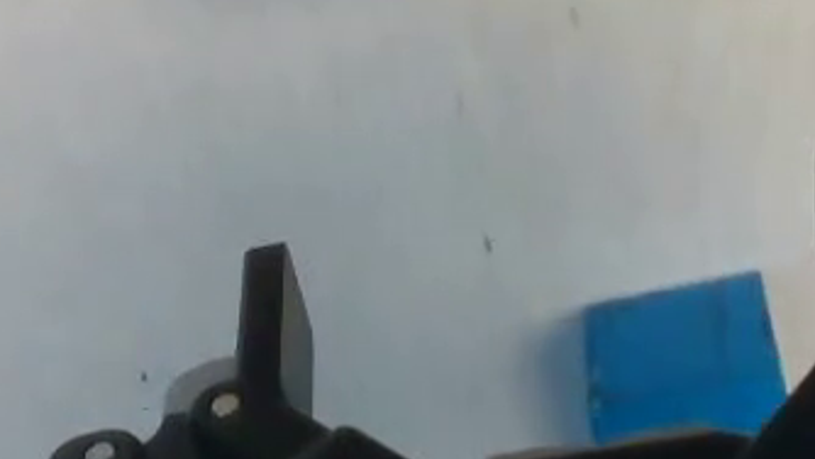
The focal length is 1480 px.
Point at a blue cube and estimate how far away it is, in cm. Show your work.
Position in the image: (677, 357)
Edge pixels: (585, 384), (777, 347)
Span in the image = sqrt((777 - 585)^2 + (384 - 347)^2) = 196 px
Actual span: about 4.8 cm
Depth = focal length * actual span / span in the image = 1480 * 4.8 / 196 = 36.2 cm
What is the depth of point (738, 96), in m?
0.374
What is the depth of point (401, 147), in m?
0.391
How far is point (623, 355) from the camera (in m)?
0.389
